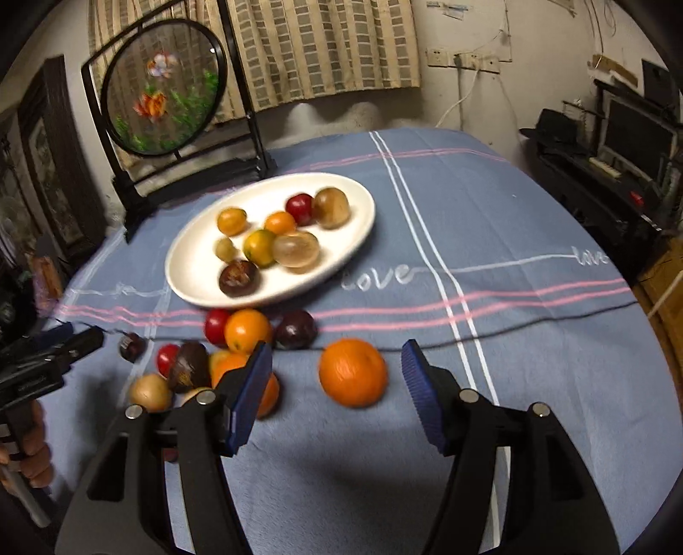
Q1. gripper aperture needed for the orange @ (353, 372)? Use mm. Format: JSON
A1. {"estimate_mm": 42}

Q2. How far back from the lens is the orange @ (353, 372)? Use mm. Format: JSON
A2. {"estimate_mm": 140}

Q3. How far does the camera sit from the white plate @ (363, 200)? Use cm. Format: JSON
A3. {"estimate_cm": 29.0}

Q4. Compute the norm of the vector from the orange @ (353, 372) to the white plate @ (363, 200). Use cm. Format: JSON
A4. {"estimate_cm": 20.8}

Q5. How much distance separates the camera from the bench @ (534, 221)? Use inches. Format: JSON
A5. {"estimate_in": 9.3}

